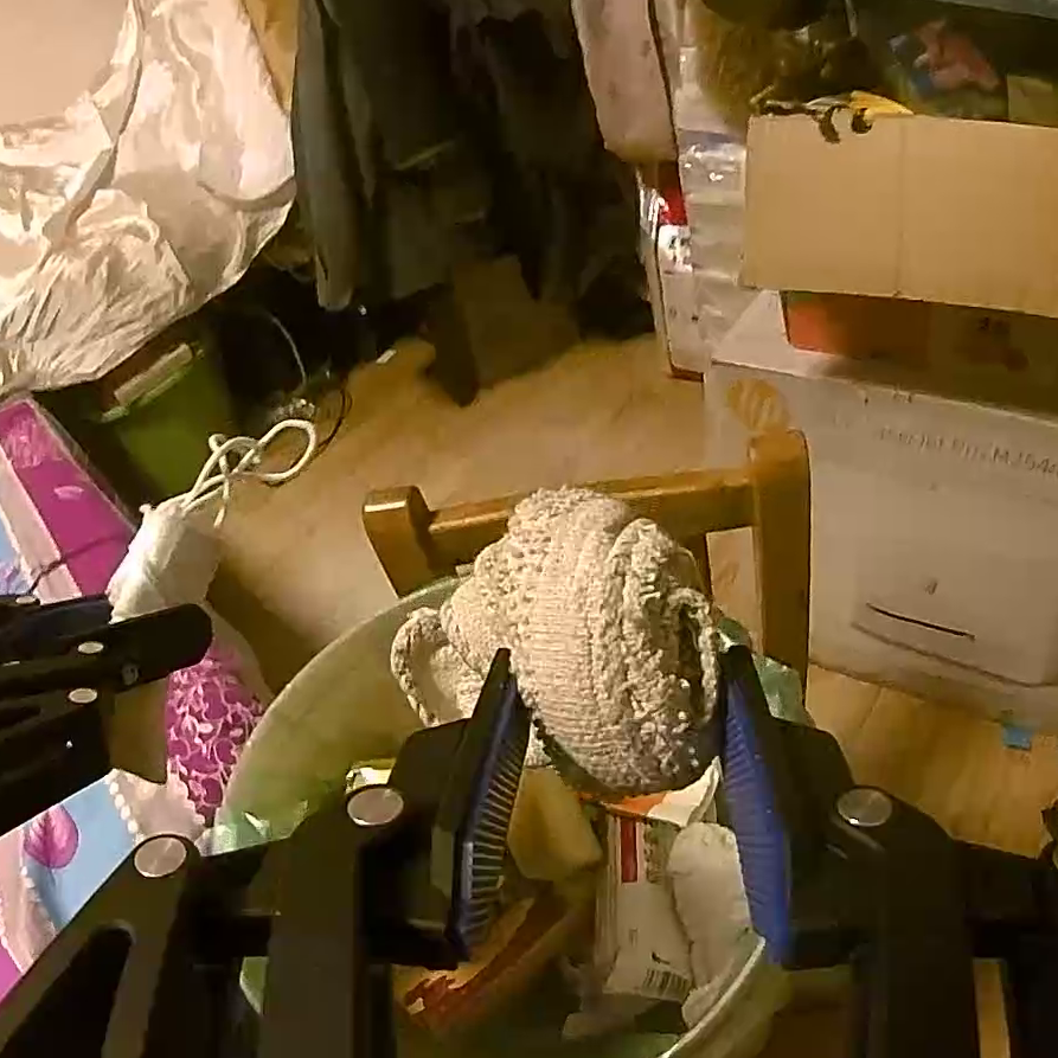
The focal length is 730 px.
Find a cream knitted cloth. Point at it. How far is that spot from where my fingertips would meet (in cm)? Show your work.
Where the fingertips would meet: at (628, 683), depth ≈ 12.9 cm
Cream knitted cloth: at (600, 613), depth ≈ 12.0 cm
Forward = object depth − fingertip depth = 12.0 − 12.9 = -0.9 cm
Right of the fingertips ≈ -0.5 cm
Down from the fingertips ≈ -1.5 cm
Total distance = √(forward² + right² + down²) = √((-0.9)² + (-0.5)² + (-1.5)²) = 1.8 cm
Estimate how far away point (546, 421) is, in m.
1.436
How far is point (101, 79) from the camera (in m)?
1.339
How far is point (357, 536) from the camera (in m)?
1.266
